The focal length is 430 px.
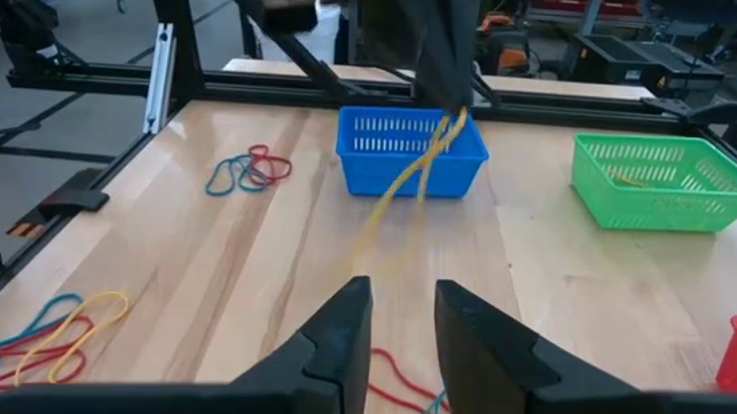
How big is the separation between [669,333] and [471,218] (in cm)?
19.2

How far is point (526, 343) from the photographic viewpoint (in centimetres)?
7.1

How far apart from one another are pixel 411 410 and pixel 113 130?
253.7 centimetres

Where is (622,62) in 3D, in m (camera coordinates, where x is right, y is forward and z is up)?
(1.105, 1.892, 0.630)

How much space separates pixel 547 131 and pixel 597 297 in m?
0.316

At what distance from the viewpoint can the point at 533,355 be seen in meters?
0.067

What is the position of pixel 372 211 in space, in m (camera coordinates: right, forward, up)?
(0.004, 0.446, -0.005)

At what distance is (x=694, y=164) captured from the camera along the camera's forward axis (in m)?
0.486

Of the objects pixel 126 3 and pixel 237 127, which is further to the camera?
pixel 126 3

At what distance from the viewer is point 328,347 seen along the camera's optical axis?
6.7 centimetres

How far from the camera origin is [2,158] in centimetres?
204.5

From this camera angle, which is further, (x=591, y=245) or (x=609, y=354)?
(x=591, y=245)

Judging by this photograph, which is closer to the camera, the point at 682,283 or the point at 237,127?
the point at 682,283

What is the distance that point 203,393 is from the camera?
3.4cm

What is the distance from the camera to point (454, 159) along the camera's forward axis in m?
0.429

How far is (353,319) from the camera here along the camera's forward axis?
0.078 m

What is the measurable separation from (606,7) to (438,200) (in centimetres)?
342.8

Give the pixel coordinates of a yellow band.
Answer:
(420, 164)
